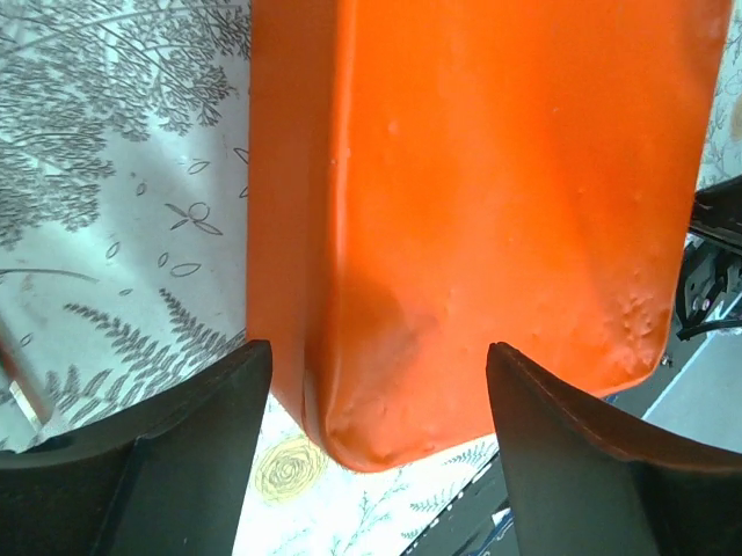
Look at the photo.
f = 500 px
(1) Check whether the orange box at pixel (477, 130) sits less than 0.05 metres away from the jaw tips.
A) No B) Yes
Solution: A) No
